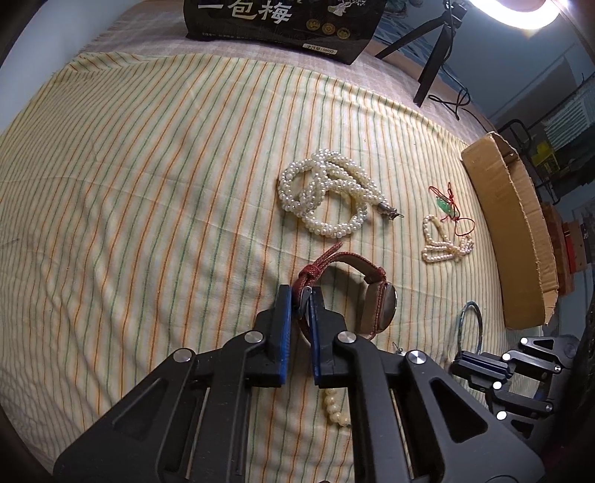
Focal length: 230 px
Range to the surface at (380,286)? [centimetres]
about 12.8 cm
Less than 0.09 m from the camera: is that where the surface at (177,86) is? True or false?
false
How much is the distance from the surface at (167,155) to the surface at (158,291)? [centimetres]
about 9.0 cm
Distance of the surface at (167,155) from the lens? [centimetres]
about 13.1 cm
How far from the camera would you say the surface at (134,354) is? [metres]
about 0.090 m
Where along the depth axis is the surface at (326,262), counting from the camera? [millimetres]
about 124 mm
